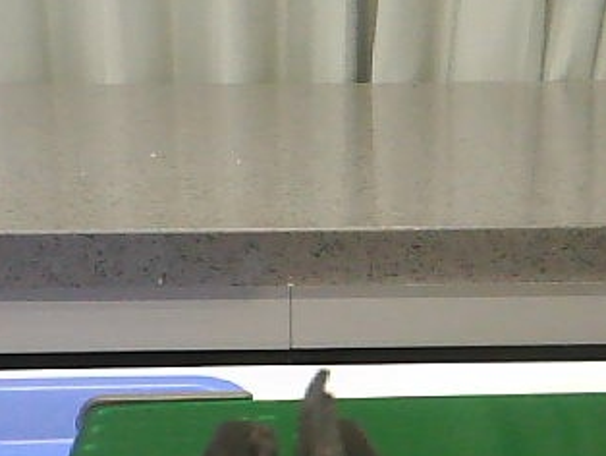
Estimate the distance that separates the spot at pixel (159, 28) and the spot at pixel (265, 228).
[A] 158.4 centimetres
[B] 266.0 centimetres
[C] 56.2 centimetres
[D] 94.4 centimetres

[C] 56.2 centimetres

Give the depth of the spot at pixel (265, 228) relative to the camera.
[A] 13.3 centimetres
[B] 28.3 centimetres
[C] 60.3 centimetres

[C] 60.3 centimetres

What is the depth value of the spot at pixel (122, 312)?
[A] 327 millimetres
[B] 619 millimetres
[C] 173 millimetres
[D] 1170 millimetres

[B] 619 millimetres

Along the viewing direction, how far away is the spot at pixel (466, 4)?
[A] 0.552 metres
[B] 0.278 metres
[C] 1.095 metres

[C] 1.095 metres

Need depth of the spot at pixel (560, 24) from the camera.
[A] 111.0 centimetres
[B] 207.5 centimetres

[A] 111.0 centimetres

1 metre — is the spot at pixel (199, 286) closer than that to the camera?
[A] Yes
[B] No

[A] Yes

